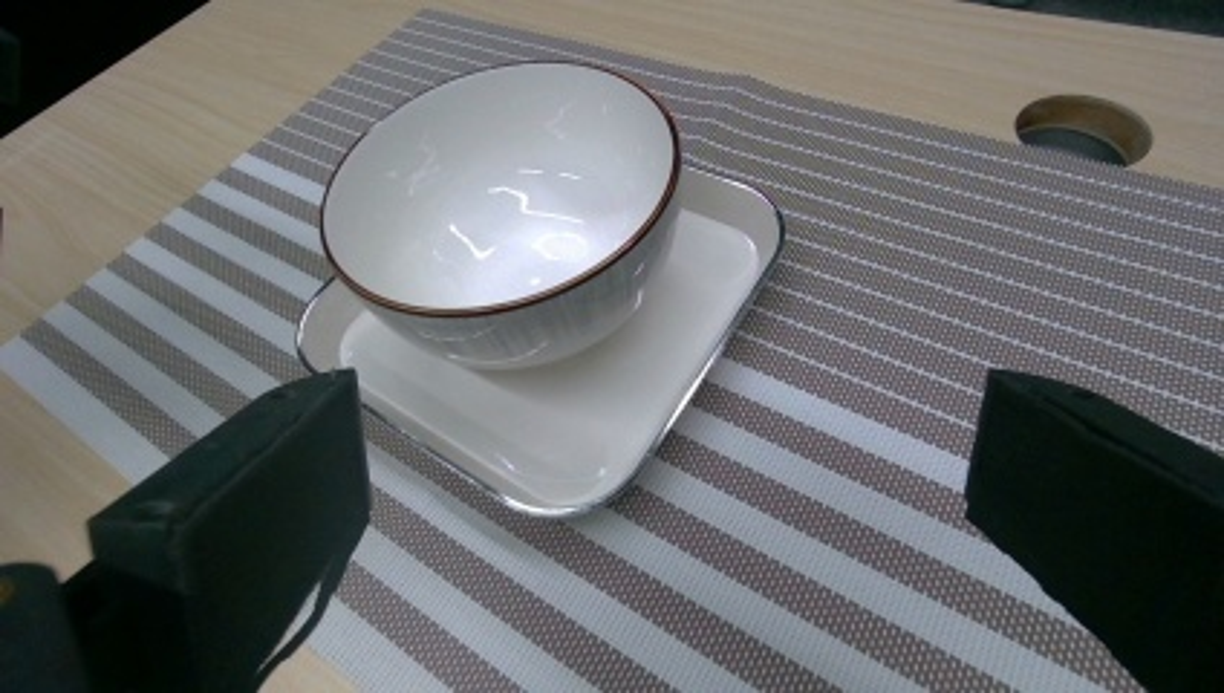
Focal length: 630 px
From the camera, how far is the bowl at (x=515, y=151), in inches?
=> 9.3 in
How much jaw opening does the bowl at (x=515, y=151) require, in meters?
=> 0.112 m
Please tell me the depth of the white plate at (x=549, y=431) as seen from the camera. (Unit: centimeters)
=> 21.9 cm
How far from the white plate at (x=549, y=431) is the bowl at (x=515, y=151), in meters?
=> 0.106 m
